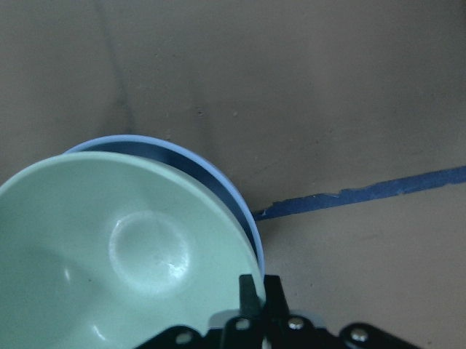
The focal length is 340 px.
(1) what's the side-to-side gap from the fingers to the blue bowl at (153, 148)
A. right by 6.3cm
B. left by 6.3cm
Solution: B
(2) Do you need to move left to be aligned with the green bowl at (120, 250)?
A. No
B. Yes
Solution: B
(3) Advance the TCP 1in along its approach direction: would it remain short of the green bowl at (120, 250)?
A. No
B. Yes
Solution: B
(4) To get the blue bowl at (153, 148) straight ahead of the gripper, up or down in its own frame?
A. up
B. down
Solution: A
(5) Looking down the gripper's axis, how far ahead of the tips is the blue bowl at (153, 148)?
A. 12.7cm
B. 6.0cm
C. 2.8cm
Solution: B
